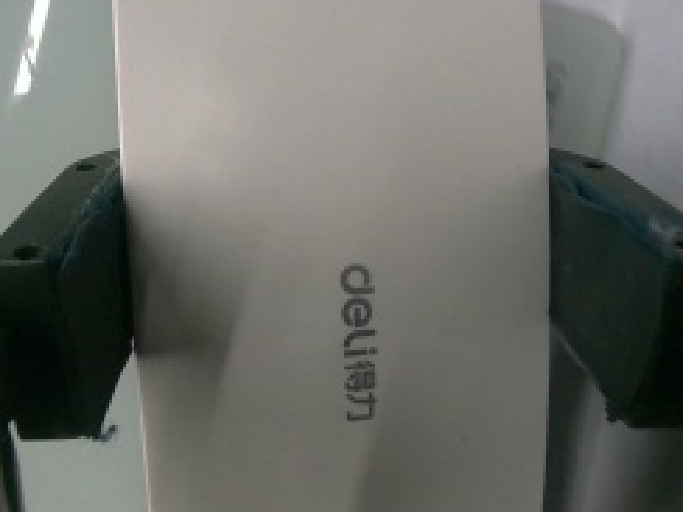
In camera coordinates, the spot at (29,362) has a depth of 69 millimeters.
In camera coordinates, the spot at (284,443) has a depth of 93 millimeters.
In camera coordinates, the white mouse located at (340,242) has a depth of 90 millimeters.
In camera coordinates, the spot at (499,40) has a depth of 87 millimeters.
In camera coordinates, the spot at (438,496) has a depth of 100 millimeters.
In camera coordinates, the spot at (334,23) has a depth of 85 millimeters.
